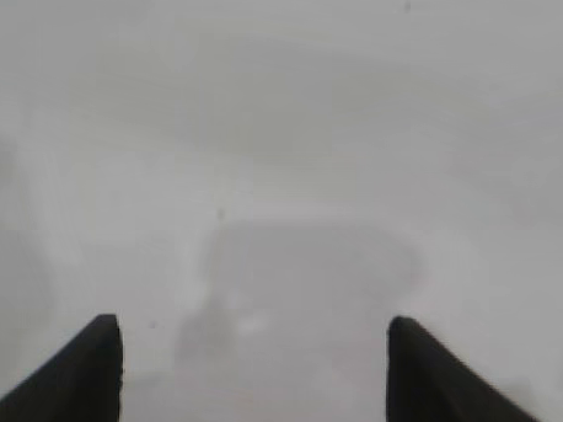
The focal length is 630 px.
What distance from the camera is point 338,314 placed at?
271 millimetres

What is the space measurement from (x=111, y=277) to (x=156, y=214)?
0.03m

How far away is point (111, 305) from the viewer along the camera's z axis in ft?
0.90

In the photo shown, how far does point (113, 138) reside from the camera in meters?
0.29

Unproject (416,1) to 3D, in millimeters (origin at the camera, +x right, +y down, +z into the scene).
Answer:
(64, -100, 303)

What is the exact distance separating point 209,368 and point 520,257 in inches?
5.51

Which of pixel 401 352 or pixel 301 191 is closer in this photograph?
pixel 401 352

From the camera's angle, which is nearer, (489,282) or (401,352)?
(401,352)

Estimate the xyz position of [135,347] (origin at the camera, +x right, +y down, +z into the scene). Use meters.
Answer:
(-0.063, 0.059, 0.271)

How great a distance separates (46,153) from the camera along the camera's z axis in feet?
0.96

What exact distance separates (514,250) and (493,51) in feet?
0.30

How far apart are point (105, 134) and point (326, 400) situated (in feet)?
0.51

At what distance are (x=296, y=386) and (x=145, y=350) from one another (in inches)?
2.61

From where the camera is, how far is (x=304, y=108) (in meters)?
0.29

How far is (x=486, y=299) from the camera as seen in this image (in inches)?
10.65

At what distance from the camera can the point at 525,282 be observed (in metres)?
0.27

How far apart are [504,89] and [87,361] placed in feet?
0.81

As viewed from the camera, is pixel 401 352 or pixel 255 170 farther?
pixel 255 170

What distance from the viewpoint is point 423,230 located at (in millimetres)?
278

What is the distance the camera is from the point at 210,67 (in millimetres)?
299

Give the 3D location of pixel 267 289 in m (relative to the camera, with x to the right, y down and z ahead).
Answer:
(-0.006, 0.034, 0.274)
